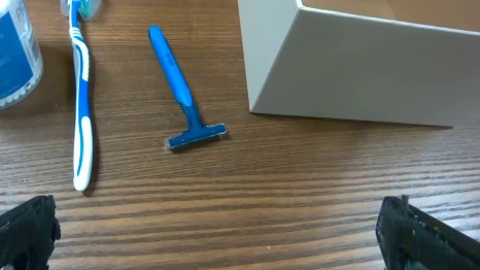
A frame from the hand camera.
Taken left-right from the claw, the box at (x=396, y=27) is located 106 millimetres right.
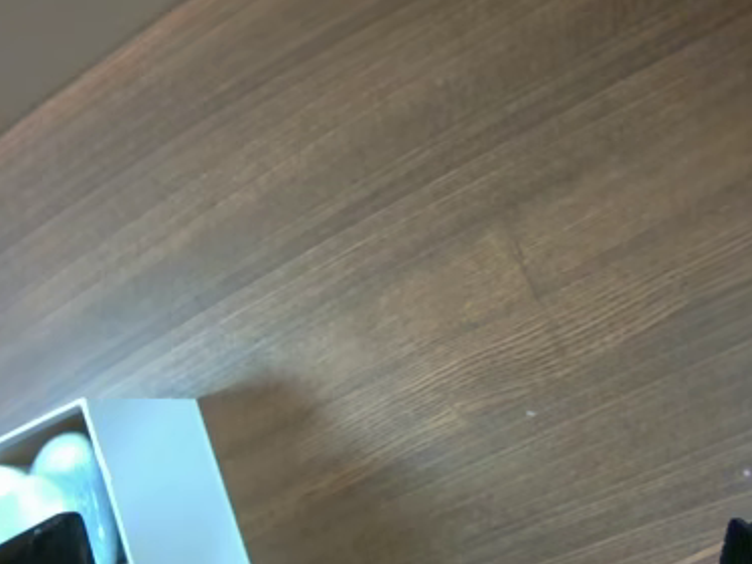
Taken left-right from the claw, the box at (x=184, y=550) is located 138 millimetres left.
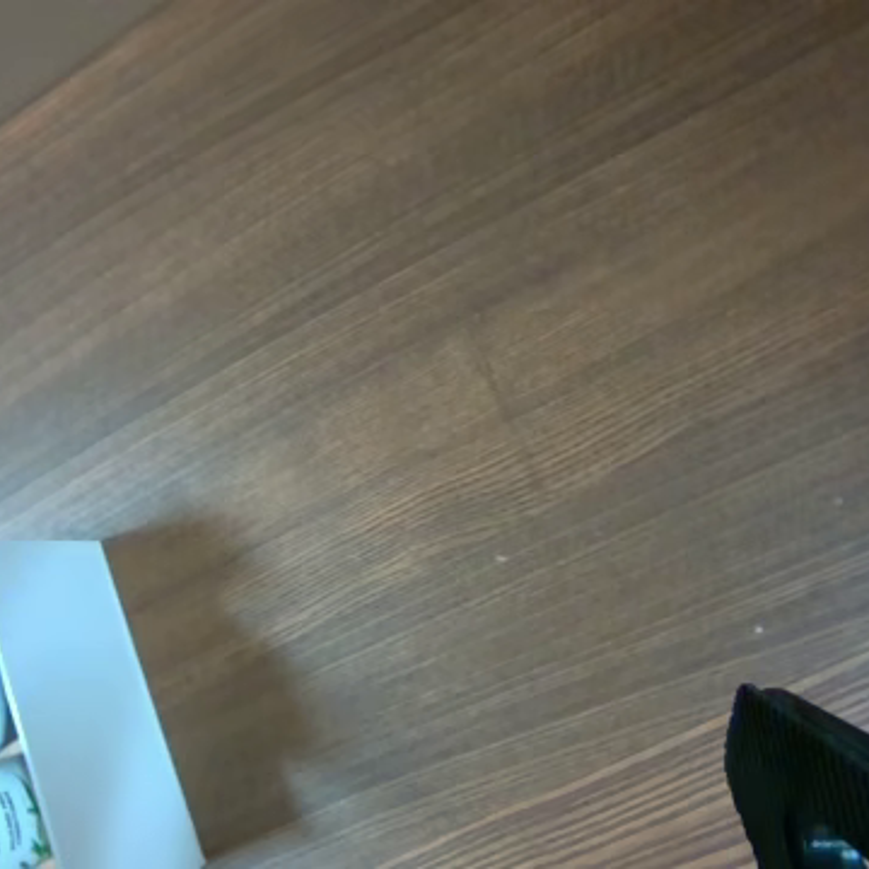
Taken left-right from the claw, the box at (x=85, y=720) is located 139 millimetres left.
